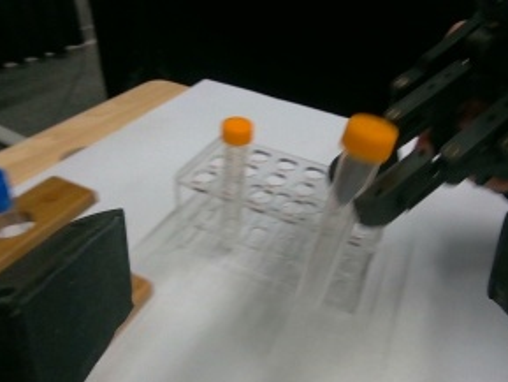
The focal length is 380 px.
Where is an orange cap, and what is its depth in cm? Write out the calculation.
Position in the image: (371, 132)
Endpoints: (345, 131), (394, 145)
Apparent size = √((394 − 345)² + (145 − 131)²) = 51 px
Actual size ≈ 2.0 cm
Distance = focal length × actual size / apparent size = 380 × 2.0 / 51 = 14.9 cm
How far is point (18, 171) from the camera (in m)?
0.414
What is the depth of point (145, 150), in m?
0.438
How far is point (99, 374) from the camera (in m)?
0.235
